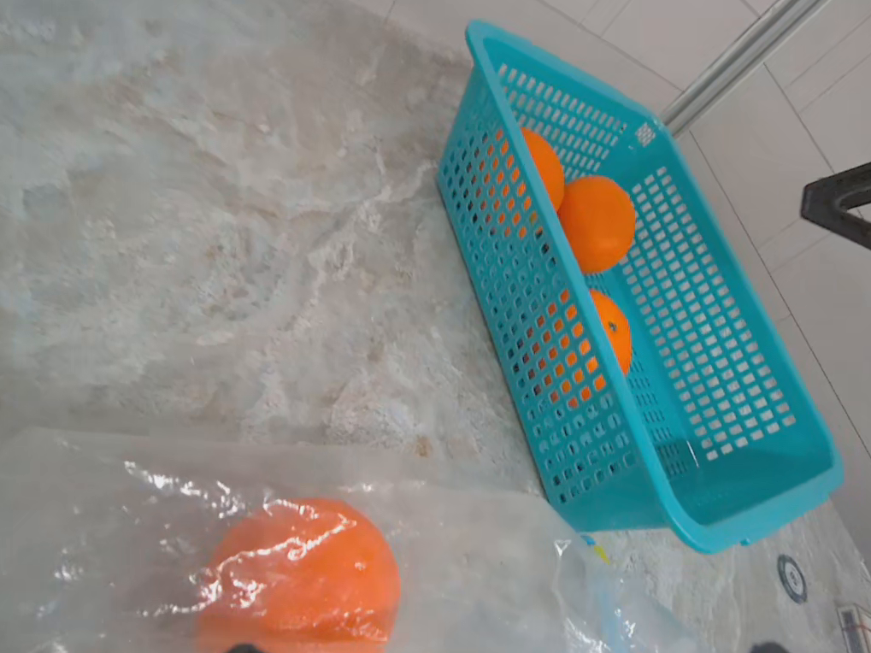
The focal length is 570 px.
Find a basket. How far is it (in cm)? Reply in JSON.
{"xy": [700, 449], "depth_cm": 50.7}
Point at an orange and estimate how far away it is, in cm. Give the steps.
Pixel: (597, 210)
Opposite edges: (581, 178), (617, 263)
Size in pixels = √((617 − 581)² + (263 − 178)²) = 92 px
Physical size ≈ 7.1 cm
Distance from the camera = focal length × physical size / size in pixels = 570 × 7.1 / 92 = 44.0 cm
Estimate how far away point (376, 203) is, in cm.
40.2
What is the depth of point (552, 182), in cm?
43.7
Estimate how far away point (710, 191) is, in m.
0.81
